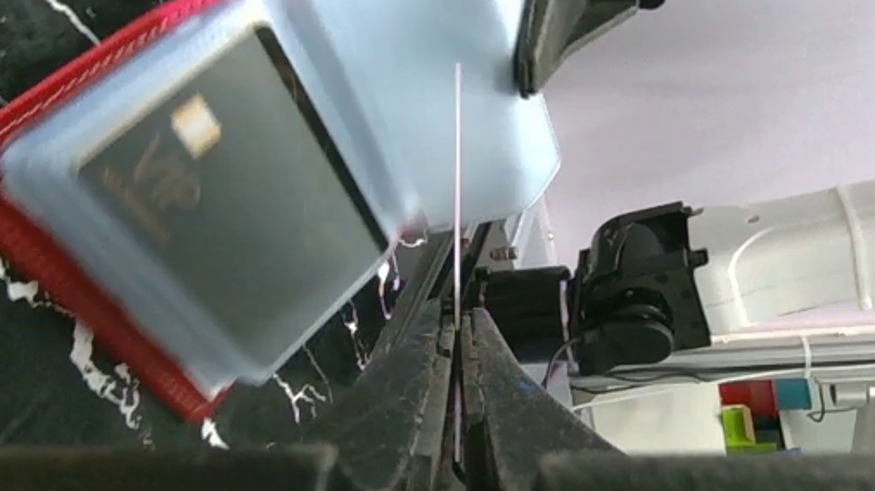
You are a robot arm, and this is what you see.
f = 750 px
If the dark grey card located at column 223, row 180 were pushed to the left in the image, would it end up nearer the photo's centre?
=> no
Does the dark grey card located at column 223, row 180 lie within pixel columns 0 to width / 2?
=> yes
